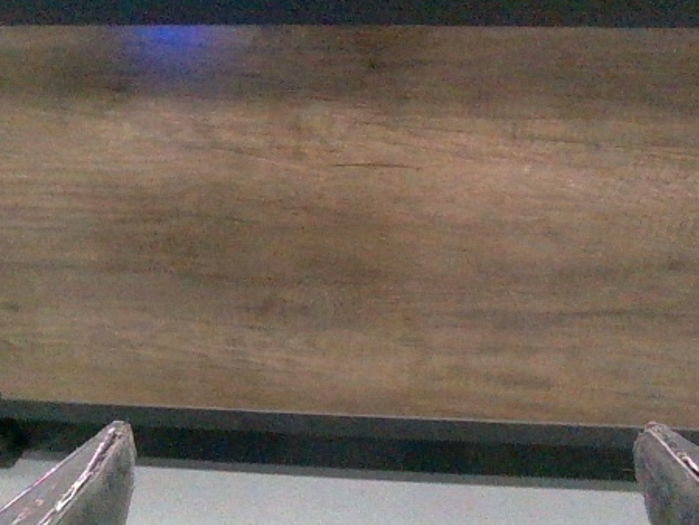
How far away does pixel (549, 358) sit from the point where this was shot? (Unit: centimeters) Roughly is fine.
63cm.
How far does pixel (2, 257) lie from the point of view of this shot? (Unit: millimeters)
586mm.
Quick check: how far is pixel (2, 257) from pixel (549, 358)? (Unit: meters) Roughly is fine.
0.55m.
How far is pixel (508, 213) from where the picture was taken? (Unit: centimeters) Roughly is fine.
55cm.
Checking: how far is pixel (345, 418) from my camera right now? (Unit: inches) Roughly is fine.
27in.
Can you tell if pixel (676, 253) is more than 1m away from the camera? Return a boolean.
False
